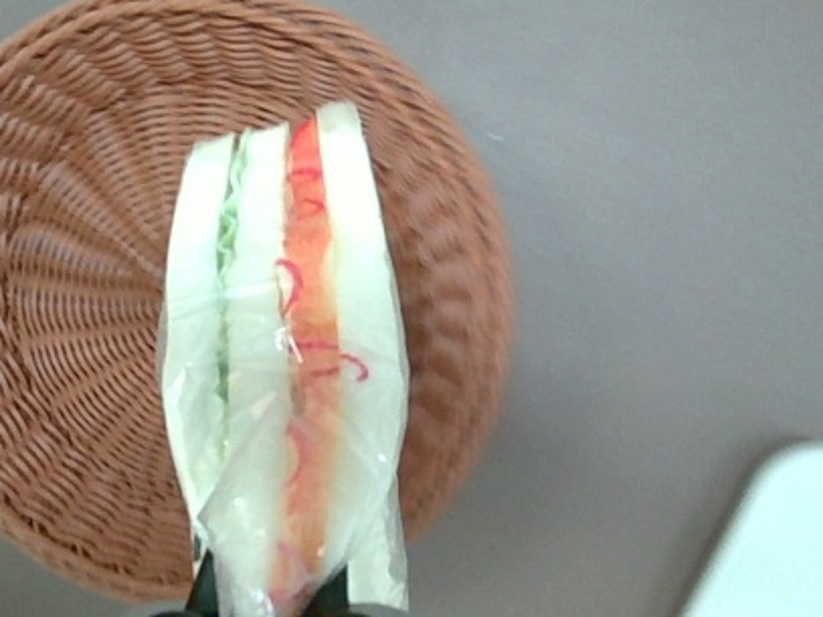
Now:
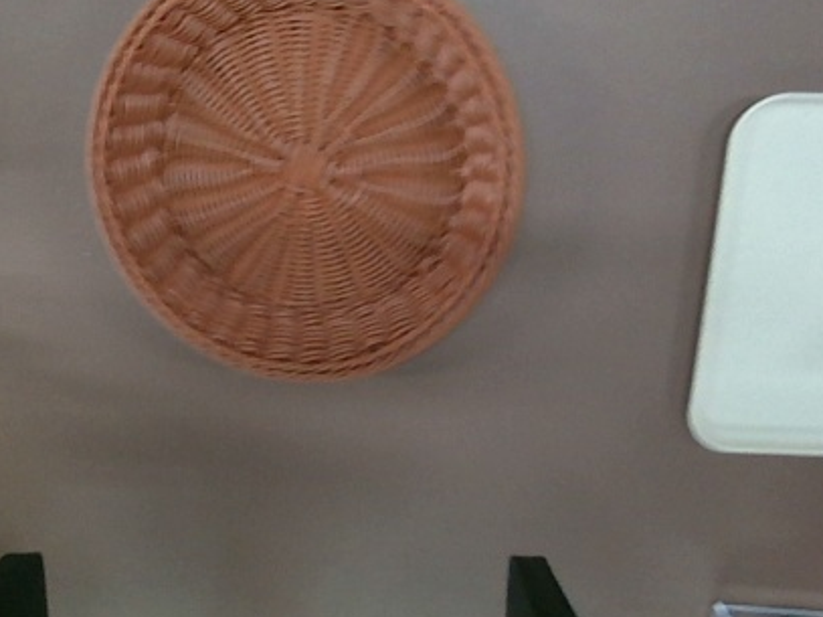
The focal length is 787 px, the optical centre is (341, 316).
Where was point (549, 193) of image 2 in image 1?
[508, 455]
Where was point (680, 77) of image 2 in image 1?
[724, 378]
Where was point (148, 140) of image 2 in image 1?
[11, 181]
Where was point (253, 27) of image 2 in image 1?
[209, 95]
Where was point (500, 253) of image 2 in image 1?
[418, 525]
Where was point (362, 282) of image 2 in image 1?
hidden
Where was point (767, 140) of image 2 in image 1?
[803, 498]
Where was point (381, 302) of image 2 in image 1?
hidden
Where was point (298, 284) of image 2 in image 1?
[138, 445]
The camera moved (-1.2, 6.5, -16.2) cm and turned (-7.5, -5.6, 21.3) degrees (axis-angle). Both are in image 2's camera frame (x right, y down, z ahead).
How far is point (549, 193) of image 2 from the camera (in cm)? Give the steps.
Match in image 1: (508, 455)
Lens distortion: small
Without the rotation = (508, 455) rotated by (7.5, 5.6, -21.3) degrees = (608, 270)
Disparity in y = 270 - 193 = 77 px
Pixels from centre = 270 - 316 = -46 px
Depth = (focal length * move down - pixels from centre * move ahead) / disparity = (787 * 6.5 - (-46) * (-16.2)) / 77 = (5115.5 - 745.2) / 77 = 4370.3 / 77 = 56.8 cm
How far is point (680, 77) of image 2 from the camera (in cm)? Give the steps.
Match in image 1: (724, 378)
Lens distortion: small
Without the rotation = (724, 378) rotated by (7.5, 5.6, -21.3) degrees = (804, 110)
Disparity in x = 804 - 680 = 124 px
Pixels from centre = 804 - 341 = 463 px
Depth = (focal length * move right - pixels from centre * move ahead) / disparity = (787 * (-1.2) - 463 * (-16.2)) / 124 = (-944.4 - (-7500.6)) / 124 = 6556.2 / 124 = 52.9 cm
